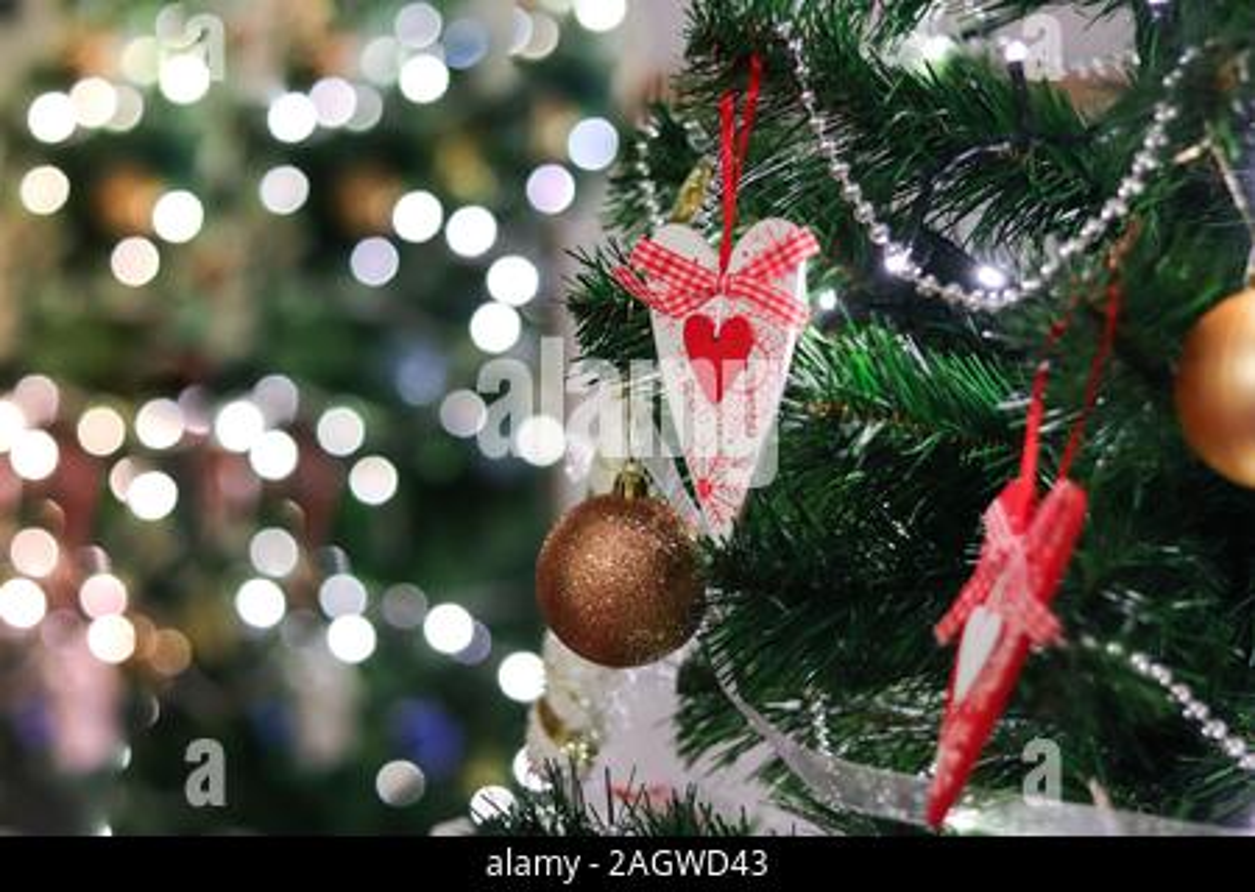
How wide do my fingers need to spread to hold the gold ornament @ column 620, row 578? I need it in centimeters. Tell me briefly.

About 6 centimeters.

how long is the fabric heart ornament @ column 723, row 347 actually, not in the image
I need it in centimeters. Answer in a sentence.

I'd guess 11 centimeters.

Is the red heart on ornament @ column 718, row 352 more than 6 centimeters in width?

No.

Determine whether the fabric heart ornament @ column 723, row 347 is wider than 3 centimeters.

Yes.

